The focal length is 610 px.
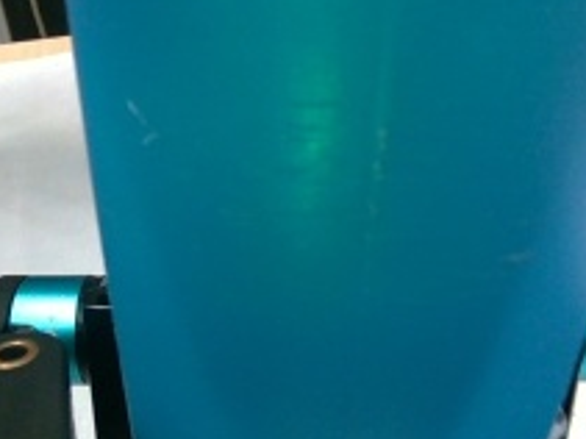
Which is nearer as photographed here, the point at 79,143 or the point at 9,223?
the point at 9,223

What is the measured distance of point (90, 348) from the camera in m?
0.08

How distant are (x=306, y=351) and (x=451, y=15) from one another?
0.099 ft

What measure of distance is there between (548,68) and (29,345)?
0.198 ft

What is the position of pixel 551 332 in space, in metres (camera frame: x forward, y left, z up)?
(0.060, -0.025, -0.011)

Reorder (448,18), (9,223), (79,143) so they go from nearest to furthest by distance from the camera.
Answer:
1. (448,18)
2. (9,223)
3. (79,143)

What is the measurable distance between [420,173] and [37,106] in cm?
41.4

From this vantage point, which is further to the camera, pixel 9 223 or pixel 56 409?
pixel 9 223

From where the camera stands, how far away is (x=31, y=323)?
0.08m

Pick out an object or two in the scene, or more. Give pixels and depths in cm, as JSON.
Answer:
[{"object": "bottle", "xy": [367, 184], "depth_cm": 4.7}]

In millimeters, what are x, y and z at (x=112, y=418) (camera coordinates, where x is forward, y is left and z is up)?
(87, 26, -29)

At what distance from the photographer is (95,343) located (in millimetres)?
82

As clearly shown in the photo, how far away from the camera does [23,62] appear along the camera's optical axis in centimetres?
46.5

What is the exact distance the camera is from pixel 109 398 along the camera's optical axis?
0.09m

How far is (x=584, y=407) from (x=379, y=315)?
8.67 inches

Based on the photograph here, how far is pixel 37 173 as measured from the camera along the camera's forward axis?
34.4 cm

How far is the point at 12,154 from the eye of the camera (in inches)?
14.21

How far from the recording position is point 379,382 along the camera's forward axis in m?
0.06
